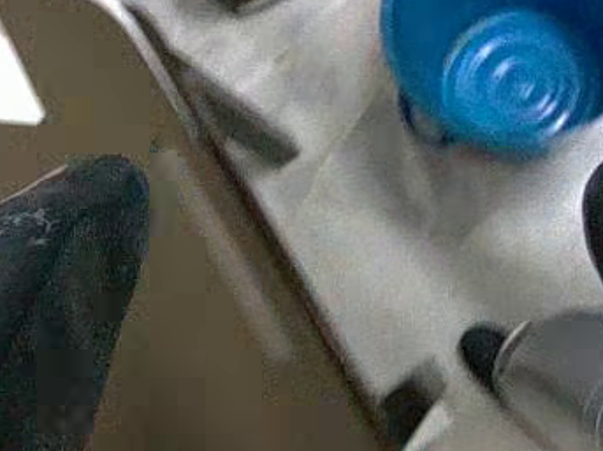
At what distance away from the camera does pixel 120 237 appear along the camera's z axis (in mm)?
91

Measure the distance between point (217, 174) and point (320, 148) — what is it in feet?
1.757

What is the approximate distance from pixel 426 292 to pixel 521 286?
11.1 centimetres

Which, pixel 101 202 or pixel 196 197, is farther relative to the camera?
pixel 196 197

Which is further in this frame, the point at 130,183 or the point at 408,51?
the point at 408,51

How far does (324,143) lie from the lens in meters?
0.926

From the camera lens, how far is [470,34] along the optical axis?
87.2 cm

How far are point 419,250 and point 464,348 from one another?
127 mm

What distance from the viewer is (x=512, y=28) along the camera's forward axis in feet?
2.839

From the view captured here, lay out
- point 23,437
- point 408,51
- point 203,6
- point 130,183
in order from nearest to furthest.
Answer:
1. point 23,437
2. point 130,183
3. point 408,51
4. point 203,6

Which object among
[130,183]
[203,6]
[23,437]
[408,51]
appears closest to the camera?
[23,437]

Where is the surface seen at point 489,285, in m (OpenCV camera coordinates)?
(0.224, 0.071, 0.857)

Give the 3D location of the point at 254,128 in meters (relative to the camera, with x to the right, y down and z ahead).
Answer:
(-0.052, -0.107, 0.794)

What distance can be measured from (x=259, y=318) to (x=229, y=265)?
0.096 ft

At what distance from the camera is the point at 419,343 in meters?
0.869

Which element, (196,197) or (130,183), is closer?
(130,183)

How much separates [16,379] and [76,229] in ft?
0.055

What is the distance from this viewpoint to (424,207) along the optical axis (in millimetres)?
886

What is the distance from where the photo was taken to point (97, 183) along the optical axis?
0.274ft

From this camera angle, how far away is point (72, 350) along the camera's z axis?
78mm

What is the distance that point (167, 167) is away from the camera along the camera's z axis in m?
0.363

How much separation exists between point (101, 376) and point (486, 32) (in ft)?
2.828

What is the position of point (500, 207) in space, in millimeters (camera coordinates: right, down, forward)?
(240, -21, 863)
